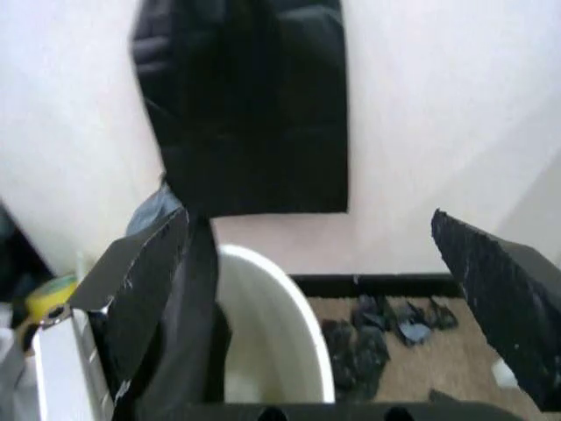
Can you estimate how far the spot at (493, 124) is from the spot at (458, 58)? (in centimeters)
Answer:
10.0 centimeters
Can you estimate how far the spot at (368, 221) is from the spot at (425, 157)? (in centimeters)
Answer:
12.7 centimeters
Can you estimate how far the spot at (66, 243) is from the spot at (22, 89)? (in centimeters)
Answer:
29.2 centimeters
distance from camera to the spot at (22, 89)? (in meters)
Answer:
0.482 meters
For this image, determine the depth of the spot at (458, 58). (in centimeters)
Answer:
36.8 centimeters
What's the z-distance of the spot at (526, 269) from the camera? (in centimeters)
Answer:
7.6 centimeters
